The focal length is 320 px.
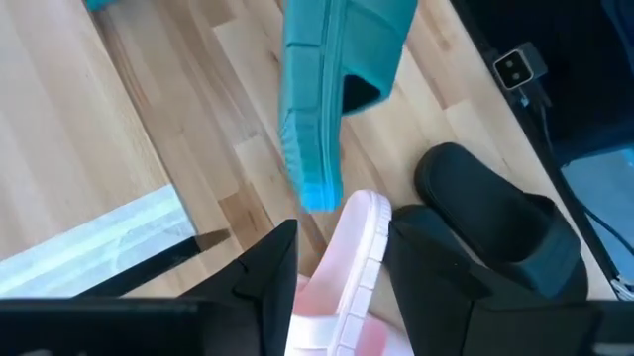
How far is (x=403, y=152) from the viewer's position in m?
0.41

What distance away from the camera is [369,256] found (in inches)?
11.28

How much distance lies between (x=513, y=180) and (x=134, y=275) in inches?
17.80

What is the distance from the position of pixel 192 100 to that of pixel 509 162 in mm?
421

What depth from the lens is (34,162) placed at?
34.0 centimetres

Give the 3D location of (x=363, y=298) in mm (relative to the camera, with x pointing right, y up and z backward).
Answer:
(38, -102, -279)

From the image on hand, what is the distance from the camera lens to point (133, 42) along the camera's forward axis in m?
0.38

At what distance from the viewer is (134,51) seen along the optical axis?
37.4cm

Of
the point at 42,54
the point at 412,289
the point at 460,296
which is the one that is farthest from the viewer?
the point at 42,54

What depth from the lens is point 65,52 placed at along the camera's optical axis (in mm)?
360

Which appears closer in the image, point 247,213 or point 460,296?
point 460,296

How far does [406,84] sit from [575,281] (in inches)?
12.87

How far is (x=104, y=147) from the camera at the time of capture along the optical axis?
35.4 centimetres

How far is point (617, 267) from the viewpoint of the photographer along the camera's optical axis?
0.45 m

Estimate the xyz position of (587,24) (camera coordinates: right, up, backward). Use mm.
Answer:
(500, 293, -591)

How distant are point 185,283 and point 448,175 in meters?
0.33

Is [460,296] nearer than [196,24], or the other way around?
[460,296]

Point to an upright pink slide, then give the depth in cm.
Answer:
(341, 277), 29.3 cm
